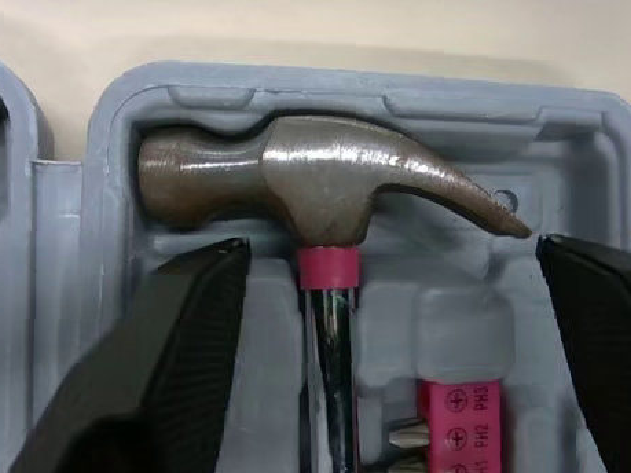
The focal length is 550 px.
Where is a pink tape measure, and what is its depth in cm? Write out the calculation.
Position in the image: (461, 414)
Edges: (427, 461), (500, 459)
Apparent span = sqrt((500 - 427)**2 + (461 - 459)**2) = 73 px
Actual span ~ 1.6 cm
Depth = focal length * actual span / apparent span = 550 * 1.6 / 73 = 12.1 cm
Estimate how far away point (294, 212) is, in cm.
10.7
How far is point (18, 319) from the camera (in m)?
0.104
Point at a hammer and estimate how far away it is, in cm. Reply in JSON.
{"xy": [315, 168], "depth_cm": 10.6}
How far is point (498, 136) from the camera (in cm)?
12.0
